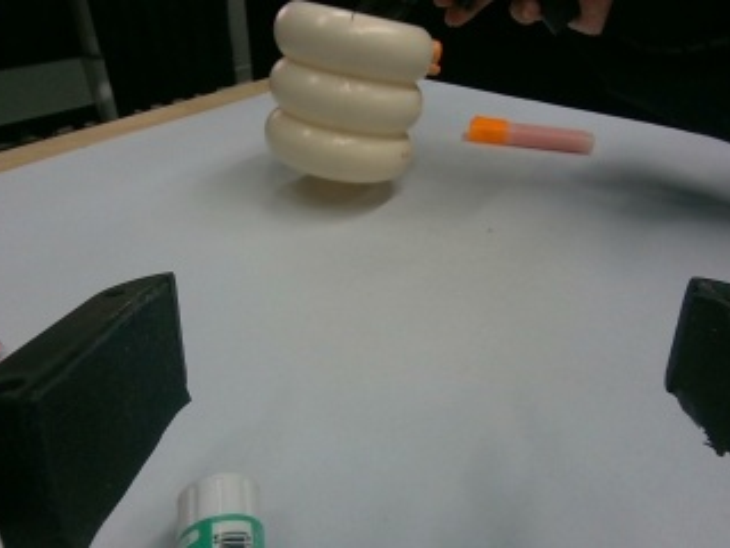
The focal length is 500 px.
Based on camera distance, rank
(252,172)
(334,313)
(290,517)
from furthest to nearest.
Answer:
(252,172), (334,313), (290,517)

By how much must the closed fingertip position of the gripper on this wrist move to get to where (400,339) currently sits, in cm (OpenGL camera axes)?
(0.5, -2.4, -12.9)

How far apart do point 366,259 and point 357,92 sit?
0.10 m

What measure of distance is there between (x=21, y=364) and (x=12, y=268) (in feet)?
0.88

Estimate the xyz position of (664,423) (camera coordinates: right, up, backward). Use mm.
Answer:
(127, -63, -204)

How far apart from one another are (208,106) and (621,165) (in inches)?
17.95

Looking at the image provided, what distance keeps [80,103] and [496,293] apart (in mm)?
1836

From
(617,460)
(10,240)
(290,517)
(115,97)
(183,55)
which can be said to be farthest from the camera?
(183,55)

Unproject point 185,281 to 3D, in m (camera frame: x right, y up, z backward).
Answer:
(-0.098, -0.004, -0.275)

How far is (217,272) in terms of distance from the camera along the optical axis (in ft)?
0.93

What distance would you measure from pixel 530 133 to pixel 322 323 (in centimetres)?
31.5

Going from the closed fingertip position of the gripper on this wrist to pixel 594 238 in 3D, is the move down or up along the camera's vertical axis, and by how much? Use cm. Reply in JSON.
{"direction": "up", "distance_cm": 3.1}

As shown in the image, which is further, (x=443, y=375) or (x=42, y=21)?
(x=42, y=21)

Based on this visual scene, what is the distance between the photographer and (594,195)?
1.261ft

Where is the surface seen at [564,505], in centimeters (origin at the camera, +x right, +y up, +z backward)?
(7.1, -8.3, -17.4)

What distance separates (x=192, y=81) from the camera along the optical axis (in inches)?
94.67

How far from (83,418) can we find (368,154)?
27.0cm

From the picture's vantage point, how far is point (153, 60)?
2.17 metres

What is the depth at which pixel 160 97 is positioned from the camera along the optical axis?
91.03 inches

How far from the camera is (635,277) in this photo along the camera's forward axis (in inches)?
11.55

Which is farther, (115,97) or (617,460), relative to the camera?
(115,97)

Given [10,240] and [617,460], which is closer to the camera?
[617,460]

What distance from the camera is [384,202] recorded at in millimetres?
362

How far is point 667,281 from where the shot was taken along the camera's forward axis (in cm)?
29.0

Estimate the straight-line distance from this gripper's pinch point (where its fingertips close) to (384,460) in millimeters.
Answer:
97

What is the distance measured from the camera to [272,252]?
30.2 cm

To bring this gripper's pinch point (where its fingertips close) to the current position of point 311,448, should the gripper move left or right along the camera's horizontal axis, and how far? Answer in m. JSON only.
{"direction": "left", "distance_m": 0.033}
